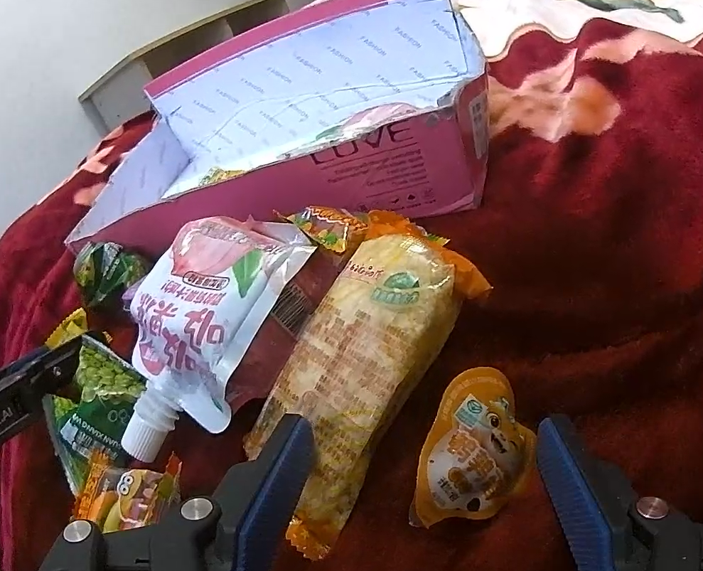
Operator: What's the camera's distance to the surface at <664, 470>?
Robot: 3.0 inches.
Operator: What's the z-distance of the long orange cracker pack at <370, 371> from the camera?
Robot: 4.6 inches.
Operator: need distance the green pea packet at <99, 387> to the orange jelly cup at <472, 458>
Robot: 5.7 inches.
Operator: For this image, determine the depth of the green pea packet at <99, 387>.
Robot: 6.1 inches.
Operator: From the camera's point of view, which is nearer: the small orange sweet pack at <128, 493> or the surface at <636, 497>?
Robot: The surface at <636, 497>.
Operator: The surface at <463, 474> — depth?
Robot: 3.8 inches.
